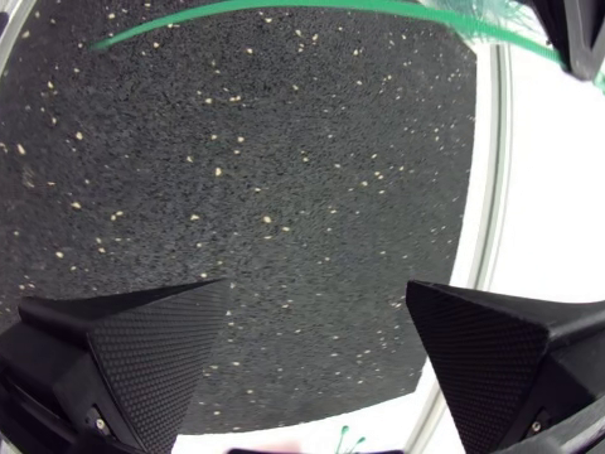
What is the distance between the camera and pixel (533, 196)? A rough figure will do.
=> 38 centimetres
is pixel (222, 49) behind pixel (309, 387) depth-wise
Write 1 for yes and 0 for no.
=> 0
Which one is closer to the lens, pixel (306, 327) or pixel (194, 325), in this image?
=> Pixel (194, 325)
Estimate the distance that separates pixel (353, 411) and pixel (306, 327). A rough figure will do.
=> 20 centimetres
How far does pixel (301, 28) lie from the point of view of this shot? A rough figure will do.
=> 23 centimetres
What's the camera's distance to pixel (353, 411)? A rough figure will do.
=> 36 centimetres
